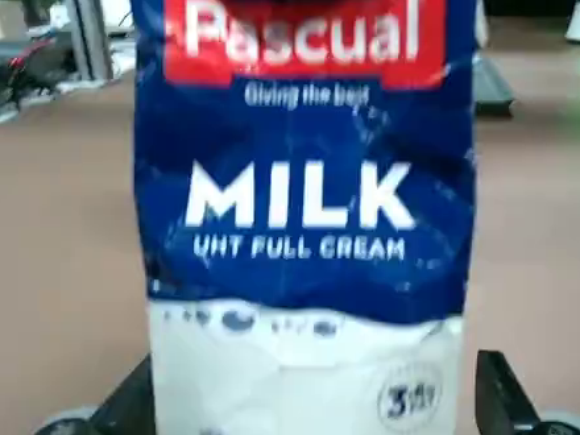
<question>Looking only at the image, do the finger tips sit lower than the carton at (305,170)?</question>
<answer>yes</answer>
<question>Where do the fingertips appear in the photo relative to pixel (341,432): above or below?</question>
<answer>above</answer>
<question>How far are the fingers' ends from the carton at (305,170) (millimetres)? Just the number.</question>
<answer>81</answer>
